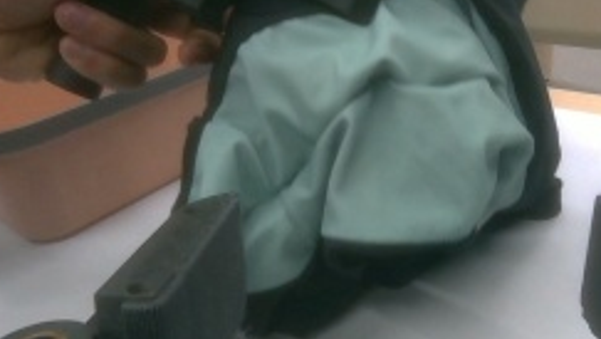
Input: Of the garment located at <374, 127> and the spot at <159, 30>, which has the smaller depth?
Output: the garment located at <374, 127>
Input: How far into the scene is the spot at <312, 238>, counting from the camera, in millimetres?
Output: 223 mm
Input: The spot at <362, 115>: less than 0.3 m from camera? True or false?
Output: true
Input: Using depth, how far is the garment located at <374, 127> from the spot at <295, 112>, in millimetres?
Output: 32 mm
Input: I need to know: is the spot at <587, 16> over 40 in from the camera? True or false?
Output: true
